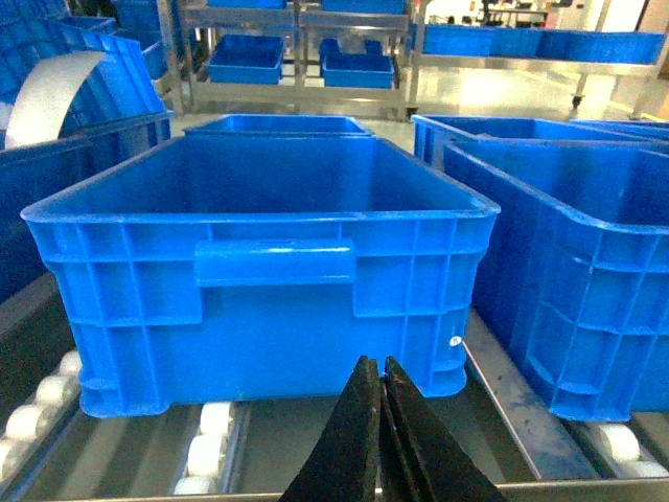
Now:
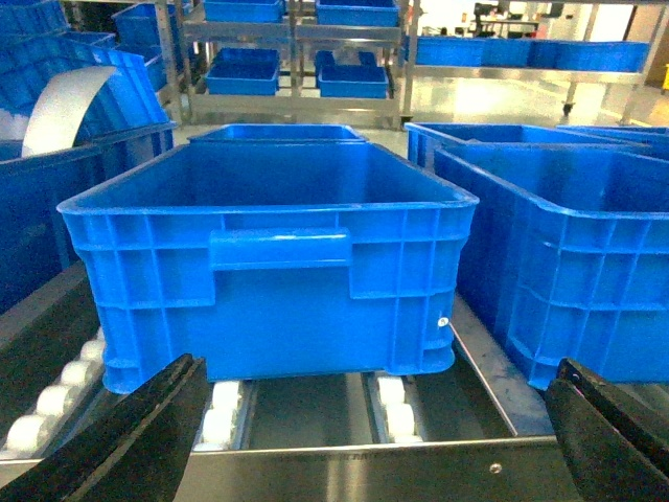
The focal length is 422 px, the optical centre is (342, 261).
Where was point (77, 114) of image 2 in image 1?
[63, 103]
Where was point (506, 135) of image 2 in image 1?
[518, 130]
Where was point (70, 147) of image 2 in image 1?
[55, 139]
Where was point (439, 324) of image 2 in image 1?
[451, 344]
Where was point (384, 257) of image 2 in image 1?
[392, 272]
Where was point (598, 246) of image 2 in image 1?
[637, 264]
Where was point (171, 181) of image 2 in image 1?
[163, 177]
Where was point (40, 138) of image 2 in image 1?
[23, 128]
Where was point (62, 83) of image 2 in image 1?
[46, 69]
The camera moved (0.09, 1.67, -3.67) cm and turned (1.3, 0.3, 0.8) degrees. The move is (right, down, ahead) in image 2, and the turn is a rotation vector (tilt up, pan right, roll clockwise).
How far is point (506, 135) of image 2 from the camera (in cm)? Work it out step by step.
Match in image 1: (518, 130)
Lens distortion: small
Corrected for the turn = (518, 130) rotated by (-1.3, -0.3, -0.8) degrees = (512, 138)
Shift in x = 512 - 506 = 6 px, too small to triangulate
Depth by eye ~ 111.0 cm
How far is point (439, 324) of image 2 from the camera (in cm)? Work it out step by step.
Match in image 1: (451, 344)
Lens distortion: small
Corrected for the turn = (451, 344) rotated by (-1.3, -0.3, -0.8) degrees = (450, 352)
Shift in y = 352 - 324 = 28 px
Pixels from centre = 352 - 261 = 91 px
Depth = (focal length * move down - pixels from centre * move ahead) / shift = (422 * 1.67 - 91 * (-3.67)) / 28 = (704.74 - (-333.97)) / 28 = 1038.71 / 28 = 37.1 cm
